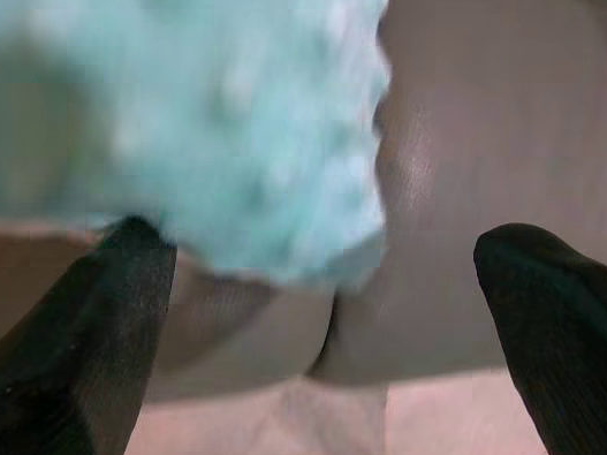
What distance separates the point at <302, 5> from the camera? 0.082m.
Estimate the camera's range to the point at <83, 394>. 0.060m.
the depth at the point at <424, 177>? 0.242m.
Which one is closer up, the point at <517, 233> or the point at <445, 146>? The point at <517, 233>.
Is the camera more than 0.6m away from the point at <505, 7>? Nope.
